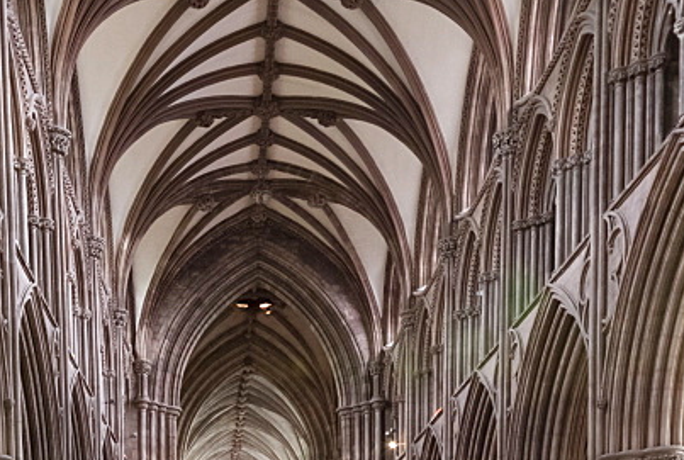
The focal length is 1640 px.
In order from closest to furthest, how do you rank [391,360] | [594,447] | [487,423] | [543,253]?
[594,447], [543,253], [487,423], [391,360]

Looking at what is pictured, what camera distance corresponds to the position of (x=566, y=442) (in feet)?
102

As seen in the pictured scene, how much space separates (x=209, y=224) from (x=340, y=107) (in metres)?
11.4

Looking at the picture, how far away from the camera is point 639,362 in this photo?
24060 millimetres

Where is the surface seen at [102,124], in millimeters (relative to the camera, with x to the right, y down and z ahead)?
(-5766, -2538, 39417)

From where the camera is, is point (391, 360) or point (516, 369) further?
point (391, 360)

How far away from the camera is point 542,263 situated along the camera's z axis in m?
31.6

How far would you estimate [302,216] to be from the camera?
53714 mm

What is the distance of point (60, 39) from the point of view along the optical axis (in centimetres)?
3203

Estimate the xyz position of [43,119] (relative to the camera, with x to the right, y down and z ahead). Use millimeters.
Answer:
(-5841, -2163, 31930)

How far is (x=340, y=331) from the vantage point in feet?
185

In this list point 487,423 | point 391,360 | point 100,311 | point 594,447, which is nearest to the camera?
point 594,447

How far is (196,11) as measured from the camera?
1519 inches

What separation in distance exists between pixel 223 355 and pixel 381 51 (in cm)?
2792

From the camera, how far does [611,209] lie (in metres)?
25.4

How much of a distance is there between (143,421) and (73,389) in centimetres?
1834

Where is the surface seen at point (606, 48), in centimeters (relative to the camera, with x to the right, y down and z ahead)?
(405, -278, 2575)

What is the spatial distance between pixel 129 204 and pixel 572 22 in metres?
21.4

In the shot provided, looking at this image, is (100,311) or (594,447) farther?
(100,311)

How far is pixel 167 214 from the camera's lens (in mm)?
52535

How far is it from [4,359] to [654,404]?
959 cm

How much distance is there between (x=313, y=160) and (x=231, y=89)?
5218 millimetres

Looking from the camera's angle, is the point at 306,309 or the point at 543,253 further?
the point at 306,309
